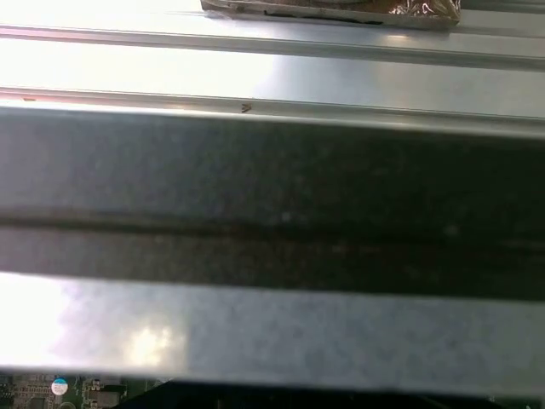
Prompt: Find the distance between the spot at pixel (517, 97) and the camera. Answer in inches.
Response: About 8.2 inches

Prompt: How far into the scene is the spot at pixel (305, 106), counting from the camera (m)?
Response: About 0.209 meters

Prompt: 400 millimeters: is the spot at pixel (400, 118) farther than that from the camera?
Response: No

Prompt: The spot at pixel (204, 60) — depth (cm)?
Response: About 21.0 centimeters

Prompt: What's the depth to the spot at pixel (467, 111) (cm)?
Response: About 20.8 centimeters

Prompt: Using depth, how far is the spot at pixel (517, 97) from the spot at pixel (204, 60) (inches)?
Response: About 7.8 inches

